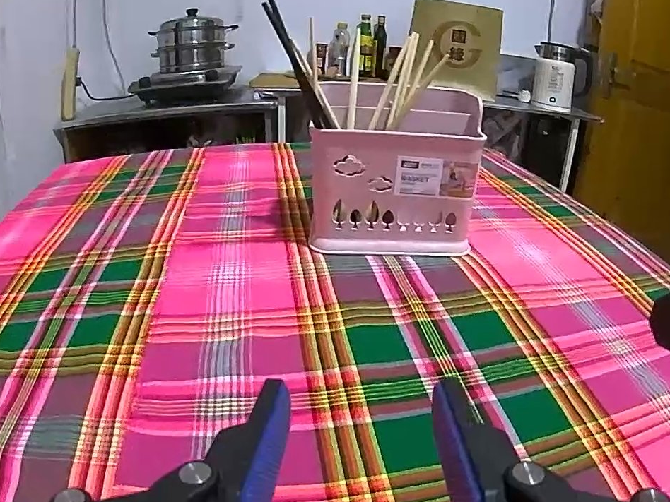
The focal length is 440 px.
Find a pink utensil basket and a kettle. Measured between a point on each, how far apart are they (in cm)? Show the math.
Pink utensil basket: pixel (390, 192), depth ≈ 35.8 cm
Kettle: pixel (555, 77), depth ≈ 122.9 cm
Offset in the image plane ≈ 86.3 cm
Depth offset = 122.9 − 35.8 = 87.1 cm
Total distance = √(offset in the image plane² + depth offset²) = √(86.3² + 87.1²) = 122.6 cm
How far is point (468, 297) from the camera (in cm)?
33.0
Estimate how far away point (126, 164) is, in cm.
59.3
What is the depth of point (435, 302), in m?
0.32
